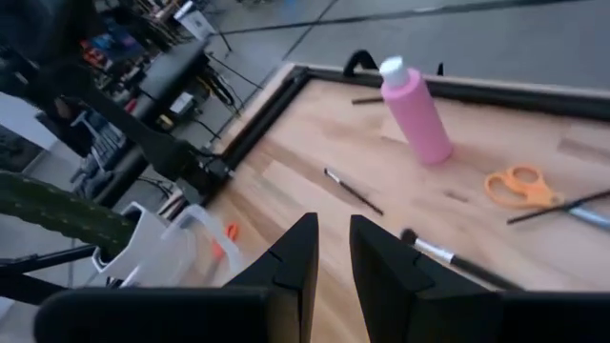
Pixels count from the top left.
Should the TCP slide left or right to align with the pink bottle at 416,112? Right.
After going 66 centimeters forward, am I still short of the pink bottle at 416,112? No.
